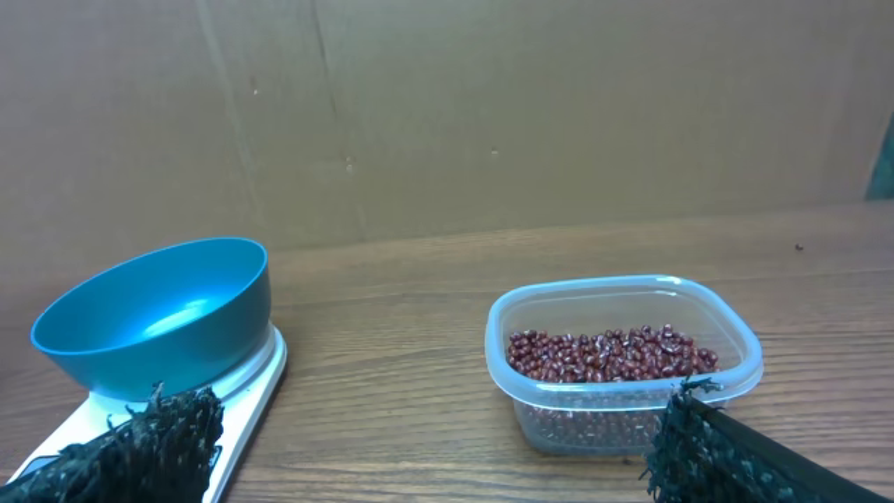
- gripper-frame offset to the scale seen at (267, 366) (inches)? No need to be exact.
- left 6 in, down 7 in, forward 9 in
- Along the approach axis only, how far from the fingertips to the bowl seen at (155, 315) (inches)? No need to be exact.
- 11 in
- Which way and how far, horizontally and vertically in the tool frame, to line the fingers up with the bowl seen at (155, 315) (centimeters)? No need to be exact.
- left 27 cm, down 16 cm
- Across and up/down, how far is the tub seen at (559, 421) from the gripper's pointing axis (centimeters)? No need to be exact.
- right 7 cm, down 13 cm
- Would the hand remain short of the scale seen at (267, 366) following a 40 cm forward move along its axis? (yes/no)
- no
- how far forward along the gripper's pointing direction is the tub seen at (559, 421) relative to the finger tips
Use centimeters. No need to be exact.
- 13 cm
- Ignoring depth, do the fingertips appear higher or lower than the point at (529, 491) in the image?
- higher
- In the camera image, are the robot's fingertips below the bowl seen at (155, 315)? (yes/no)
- yes
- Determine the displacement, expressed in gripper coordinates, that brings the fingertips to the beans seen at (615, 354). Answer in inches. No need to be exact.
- right 5 in, down 5 in, forward 7 in
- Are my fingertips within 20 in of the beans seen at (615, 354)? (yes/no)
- yes
